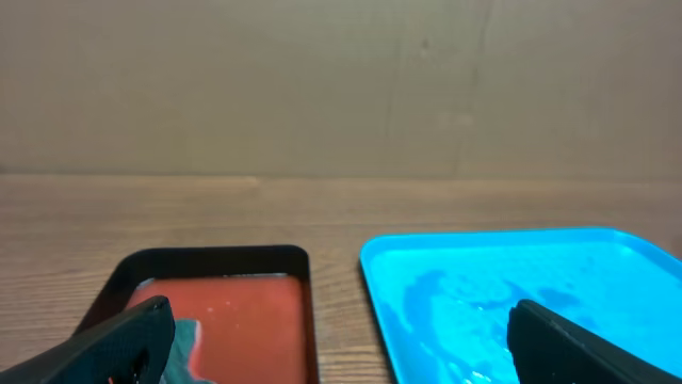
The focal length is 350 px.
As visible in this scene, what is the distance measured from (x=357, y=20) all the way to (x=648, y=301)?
0.531 meters

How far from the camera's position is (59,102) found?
544 mm

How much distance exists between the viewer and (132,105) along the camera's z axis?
0.558 m

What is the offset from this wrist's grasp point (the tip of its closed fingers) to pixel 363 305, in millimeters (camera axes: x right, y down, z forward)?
(24, 85, 270)

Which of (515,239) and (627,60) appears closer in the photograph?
(515,239)

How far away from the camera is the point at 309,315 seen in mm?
330

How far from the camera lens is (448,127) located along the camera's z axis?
0.633 m

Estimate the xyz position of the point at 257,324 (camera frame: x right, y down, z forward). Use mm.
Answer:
(-81, 125, 329)

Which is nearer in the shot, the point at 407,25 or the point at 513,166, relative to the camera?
the point at 407,25

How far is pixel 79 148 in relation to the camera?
57.9cm

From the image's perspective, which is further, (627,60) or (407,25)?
(627,60)

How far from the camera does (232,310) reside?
34.1cm

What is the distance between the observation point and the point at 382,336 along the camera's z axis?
33.0 centimetres

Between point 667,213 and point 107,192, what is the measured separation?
3.077 feet

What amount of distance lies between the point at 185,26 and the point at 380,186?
40.0 cm

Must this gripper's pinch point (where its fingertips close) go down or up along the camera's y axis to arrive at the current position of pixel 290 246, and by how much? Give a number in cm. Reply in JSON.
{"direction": "down", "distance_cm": 2.4}

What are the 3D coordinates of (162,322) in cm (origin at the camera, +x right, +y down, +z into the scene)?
(-4.7, 3.4, 9.0)

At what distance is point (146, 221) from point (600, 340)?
52.4cm

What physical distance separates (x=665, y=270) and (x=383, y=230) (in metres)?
0.366

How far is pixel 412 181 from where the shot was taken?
64.9cm

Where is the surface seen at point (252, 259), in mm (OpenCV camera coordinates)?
(-97, 72, 374)

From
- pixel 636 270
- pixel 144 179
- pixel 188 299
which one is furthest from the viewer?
pixel 144 179

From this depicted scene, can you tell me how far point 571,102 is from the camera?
638 millimetres

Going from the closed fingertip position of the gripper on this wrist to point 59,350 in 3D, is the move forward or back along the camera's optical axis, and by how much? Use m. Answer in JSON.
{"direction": "back", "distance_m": 0.032}

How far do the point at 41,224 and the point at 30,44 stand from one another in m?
0.270

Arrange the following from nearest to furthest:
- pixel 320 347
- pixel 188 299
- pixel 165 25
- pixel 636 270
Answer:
pixel 320 347, pixel 188 299, pixel 636 270, pixel 165 25

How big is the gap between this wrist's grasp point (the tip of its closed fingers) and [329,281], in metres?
0.307
